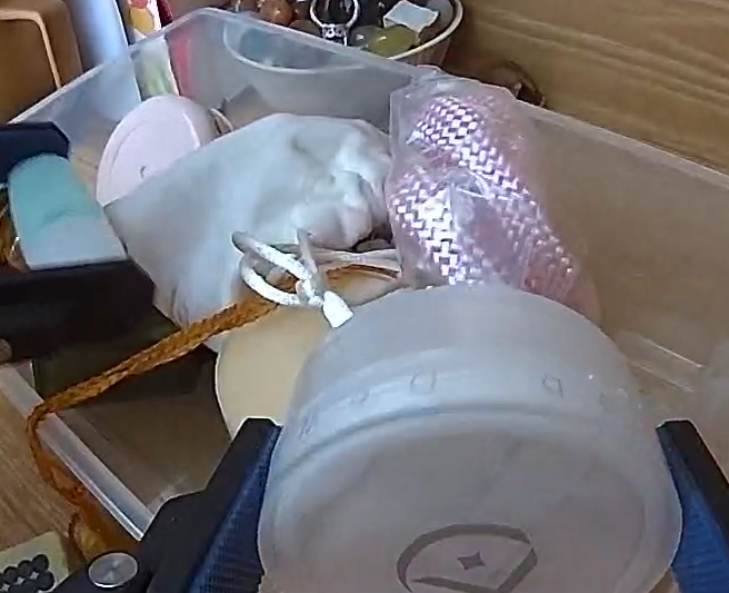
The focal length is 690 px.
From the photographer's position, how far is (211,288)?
0.18m

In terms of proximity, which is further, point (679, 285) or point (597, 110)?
point (597, 110)

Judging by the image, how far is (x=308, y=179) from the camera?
0.17 m

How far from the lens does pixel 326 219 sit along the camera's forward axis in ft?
0.53

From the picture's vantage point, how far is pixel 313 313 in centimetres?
14.9

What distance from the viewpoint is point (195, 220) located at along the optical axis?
0.19 m

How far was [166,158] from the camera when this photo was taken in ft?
0.77

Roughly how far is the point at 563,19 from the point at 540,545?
0.880ft

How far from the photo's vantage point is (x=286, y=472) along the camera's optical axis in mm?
94

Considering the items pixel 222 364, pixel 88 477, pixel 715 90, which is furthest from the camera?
pixel 715 90

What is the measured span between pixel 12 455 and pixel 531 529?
0.20 m

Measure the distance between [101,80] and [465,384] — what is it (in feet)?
0.72

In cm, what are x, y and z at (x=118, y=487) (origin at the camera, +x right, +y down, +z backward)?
(-4.9, 3.7, -12.5)

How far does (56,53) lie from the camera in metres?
0.28

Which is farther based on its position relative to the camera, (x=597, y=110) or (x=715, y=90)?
(x=597, y=110)

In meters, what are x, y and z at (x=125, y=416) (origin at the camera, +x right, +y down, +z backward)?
(-0.083, 0.041, -0.225)

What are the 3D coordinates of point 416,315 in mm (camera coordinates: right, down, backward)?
(8, 3, -104)

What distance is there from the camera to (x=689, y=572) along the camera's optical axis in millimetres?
83

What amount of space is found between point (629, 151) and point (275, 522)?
0.14 meters

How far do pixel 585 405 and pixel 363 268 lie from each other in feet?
0.26

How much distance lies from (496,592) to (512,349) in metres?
0.04

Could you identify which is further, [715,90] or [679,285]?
[715,90]

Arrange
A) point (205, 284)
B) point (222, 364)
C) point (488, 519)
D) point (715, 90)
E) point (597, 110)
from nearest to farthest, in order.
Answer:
point (488, 519) → point (222, 364) → point (205, 284) → point (715, 90) → point (597, 110)
